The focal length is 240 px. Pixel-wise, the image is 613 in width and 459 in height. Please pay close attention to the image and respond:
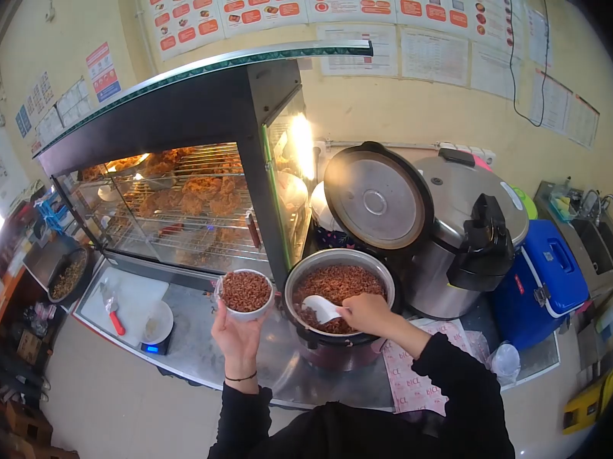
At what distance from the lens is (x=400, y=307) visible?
65.0 cm

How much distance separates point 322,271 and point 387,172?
0.959ft

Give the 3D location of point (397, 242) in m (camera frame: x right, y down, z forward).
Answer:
(0.209, 0.030, 0.517)

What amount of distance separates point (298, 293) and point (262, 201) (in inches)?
9.09

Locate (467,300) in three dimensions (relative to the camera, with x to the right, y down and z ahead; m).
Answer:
(0.475, 0.206, 0.552)

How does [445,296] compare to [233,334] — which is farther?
[445,296]

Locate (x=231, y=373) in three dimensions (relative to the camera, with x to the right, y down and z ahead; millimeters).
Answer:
(-114, 230, 311)

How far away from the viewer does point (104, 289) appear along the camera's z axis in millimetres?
713

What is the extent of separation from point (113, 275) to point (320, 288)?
3.109ft

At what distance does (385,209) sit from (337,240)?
23.7 cm

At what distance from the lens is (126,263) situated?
0.786 metres

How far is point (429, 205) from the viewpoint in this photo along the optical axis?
1.283ft

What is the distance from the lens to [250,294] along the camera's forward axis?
356 mm

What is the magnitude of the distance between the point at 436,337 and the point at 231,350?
0.335 metres

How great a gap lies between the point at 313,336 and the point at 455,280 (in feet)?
1.018

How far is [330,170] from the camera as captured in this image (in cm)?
53.7

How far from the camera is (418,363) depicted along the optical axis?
32.2 centimetres

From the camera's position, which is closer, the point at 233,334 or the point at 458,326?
the point at 233,334

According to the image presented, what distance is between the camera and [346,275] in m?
0.564

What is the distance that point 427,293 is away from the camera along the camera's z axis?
1.903 ft
